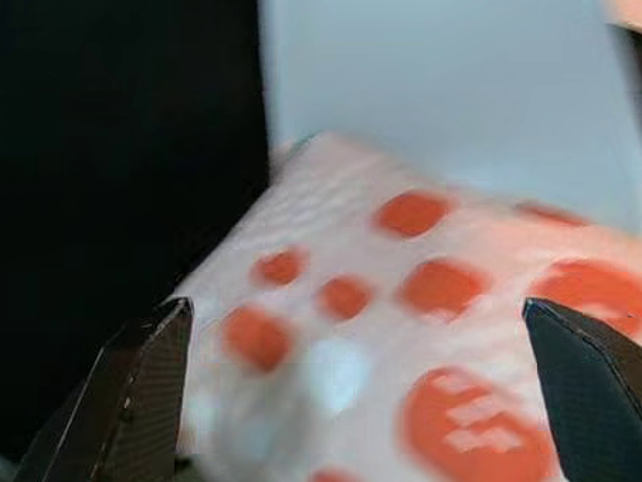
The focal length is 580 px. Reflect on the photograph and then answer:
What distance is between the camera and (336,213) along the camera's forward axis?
53.4cm

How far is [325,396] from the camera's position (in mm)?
412

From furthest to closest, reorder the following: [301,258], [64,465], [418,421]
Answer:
1. [301,258]
2. [418,421]
3. [64,465]

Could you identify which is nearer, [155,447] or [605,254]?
[155,447]

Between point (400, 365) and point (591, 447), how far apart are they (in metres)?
0.315

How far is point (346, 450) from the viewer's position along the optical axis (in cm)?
38.0

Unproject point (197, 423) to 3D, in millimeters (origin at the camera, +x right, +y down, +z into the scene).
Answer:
(-99, 145, 456)

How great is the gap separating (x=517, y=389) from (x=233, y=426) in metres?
0.212

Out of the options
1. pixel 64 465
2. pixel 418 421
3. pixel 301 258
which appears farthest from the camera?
pixel 301 258

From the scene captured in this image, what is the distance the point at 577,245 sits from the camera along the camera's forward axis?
422 millimetres

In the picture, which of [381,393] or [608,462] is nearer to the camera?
[608,462]

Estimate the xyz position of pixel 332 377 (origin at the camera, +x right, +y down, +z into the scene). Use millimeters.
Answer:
(8, 99, 417)

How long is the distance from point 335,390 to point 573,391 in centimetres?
32.5

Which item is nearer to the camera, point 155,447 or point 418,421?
point 155,447

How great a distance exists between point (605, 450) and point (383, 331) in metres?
0.341

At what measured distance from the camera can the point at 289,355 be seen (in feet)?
1.454

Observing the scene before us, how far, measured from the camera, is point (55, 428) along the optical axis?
76 millimetres

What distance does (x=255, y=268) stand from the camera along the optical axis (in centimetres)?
52.2

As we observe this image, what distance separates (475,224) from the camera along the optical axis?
467 millimetres

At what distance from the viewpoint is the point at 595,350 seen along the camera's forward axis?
89 millimetres

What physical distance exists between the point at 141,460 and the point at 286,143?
59.9 cm

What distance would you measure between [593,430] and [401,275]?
1.200ft

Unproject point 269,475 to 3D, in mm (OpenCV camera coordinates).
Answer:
(-36, 167, 408)
